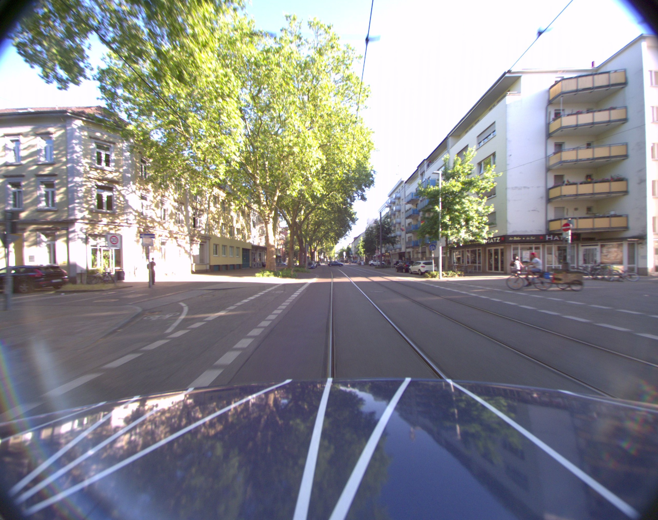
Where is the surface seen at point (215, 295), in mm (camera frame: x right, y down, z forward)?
(-6227, 1757, 12517)

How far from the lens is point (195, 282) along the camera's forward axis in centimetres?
1832

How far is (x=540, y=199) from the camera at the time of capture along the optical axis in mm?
19695

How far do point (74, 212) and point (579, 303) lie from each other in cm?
2968

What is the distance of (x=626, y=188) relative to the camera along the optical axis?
17615 millimetres

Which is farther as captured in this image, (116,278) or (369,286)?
(116,278)

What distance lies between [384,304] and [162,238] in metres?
24.1

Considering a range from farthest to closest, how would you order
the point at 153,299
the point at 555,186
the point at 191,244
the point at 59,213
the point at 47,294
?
the point at 191,244
the point at 555,186
the point at 59,213
the point at 47,294
the point at 153,299

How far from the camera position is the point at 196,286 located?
15951mm

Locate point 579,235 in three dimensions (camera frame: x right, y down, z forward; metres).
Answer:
(21.22, -2.32, 19.69)

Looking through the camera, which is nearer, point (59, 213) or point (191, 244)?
point (59, 213)

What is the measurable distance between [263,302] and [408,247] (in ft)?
121

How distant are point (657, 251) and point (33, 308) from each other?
3805cm

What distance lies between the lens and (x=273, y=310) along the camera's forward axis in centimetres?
801

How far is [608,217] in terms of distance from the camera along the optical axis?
17.9 metres

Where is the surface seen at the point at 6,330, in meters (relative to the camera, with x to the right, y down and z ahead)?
(-8.62, 1.81, 6.16)

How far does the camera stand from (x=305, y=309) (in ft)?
26.7

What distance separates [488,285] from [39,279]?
26.9 metres

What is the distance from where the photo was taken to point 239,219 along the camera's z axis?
41482mm

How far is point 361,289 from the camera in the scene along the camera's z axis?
12997mm

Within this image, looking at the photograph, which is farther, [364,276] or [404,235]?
[404,235]

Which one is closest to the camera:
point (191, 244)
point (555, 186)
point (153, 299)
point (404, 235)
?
point (153, 299)

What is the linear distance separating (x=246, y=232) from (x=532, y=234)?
42.1 meters
